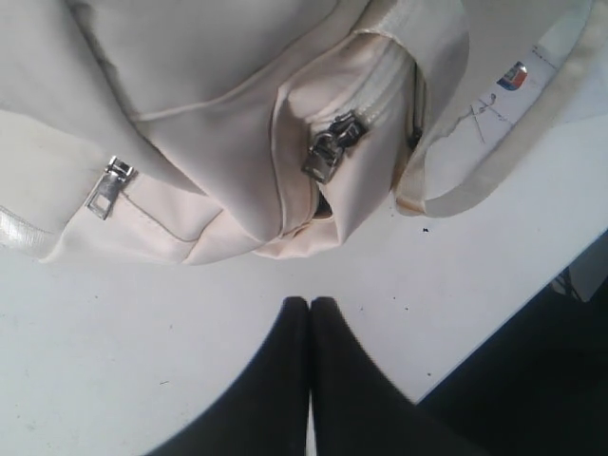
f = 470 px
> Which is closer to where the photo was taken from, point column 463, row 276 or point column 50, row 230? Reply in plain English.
Of point column 50, row 230 and point column 463, row 276, the one nearer the lens is point column 50, row 230.
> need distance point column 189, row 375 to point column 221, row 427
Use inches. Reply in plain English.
The distance separating point column 189, row 375 and point column 221, row 427 is roughly 8.3 inches.
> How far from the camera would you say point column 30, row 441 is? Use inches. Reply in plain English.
The camera depth at point column 30, row 441 is 9.5 inches.
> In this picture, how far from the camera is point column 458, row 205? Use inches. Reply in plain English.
The z-distance from the camera to point column 458, row 205 is 12.1 inches.
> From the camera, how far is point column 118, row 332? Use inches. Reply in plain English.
From where the picture was taken, point column 118, row 332 is about 10.2 inches away.
